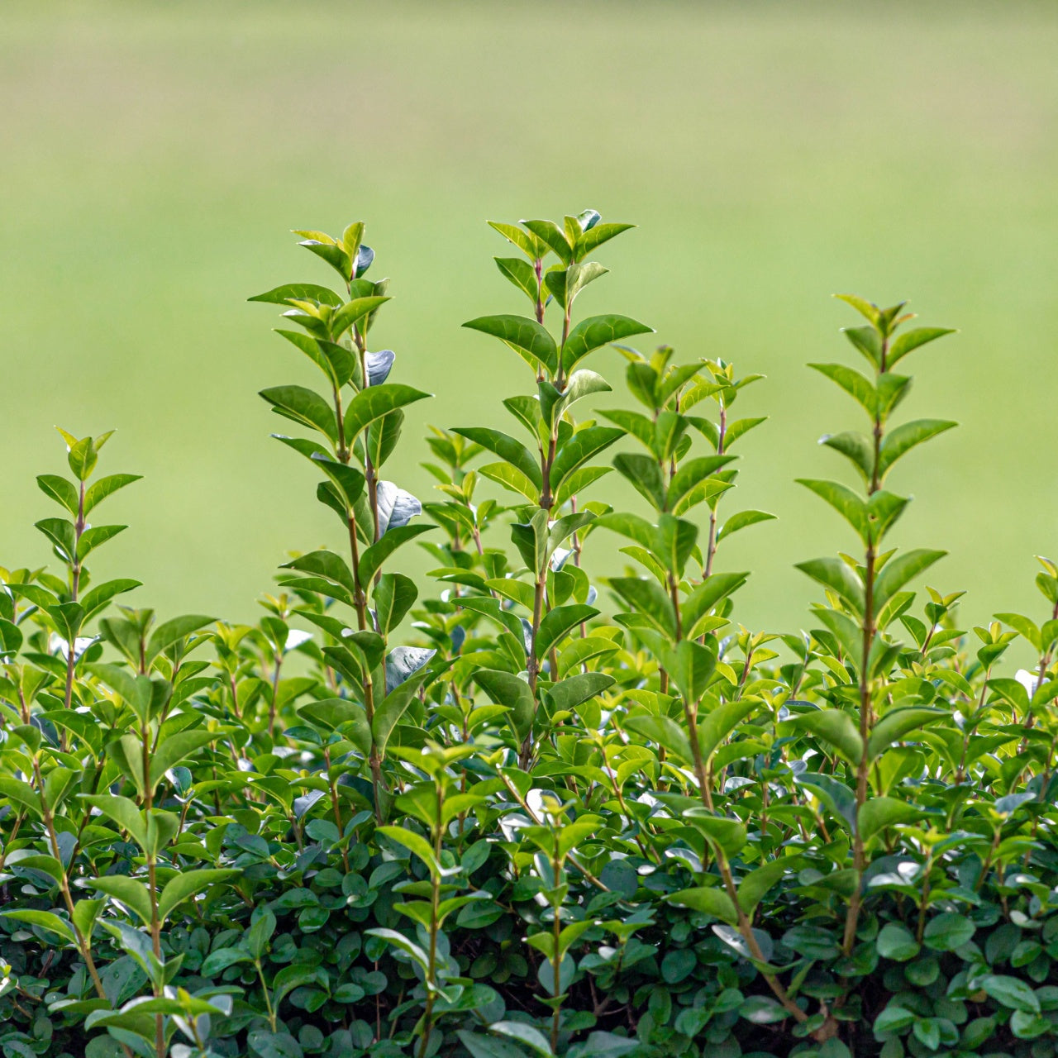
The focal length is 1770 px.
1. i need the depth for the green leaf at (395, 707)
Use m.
0.887 metres
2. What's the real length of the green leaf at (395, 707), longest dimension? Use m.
0.046 metres
